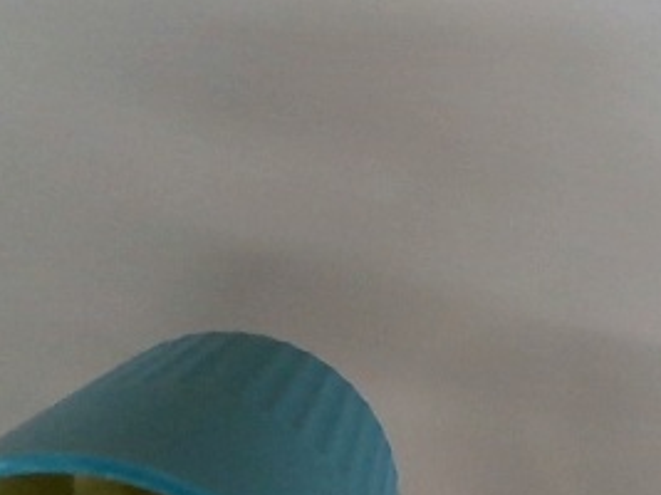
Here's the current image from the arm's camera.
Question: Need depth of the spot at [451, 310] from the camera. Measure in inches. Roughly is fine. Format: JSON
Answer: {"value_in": 12}

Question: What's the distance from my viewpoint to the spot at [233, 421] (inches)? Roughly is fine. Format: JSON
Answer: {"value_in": 6}

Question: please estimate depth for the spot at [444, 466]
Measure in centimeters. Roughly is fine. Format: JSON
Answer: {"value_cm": 32}

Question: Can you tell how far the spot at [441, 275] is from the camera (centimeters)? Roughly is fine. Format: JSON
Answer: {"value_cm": 30}

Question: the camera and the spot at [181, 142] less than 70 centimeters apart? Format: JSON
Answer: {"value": true}

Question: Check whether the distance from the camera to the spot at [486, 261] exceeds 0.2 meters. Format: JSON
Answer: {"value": true}

